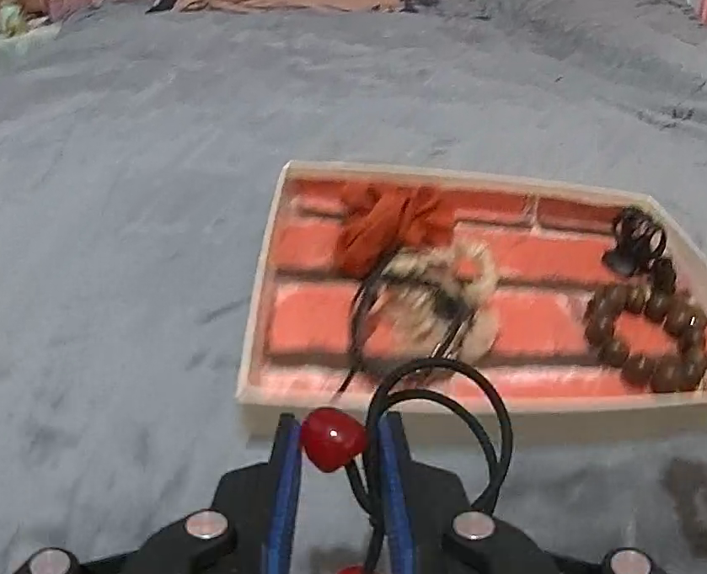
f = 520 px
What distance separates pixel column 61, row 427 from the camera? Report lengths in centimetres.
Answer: 22.4 centimetres from the camera.
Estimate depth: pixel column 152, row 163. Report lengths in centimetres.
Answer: The depth is 46.6 centimetres.
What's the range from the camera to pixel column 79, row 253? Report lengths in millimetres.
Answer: Close to 342 millimetres.
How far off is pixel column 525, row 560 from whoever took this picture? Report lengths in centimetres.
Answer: That's 6.5 centimetres.
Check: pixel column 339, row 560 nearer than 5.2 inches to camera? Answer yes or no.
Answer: No
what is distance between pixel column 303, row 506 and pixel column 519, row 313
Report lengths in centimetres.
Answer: ~18.9 centimetres
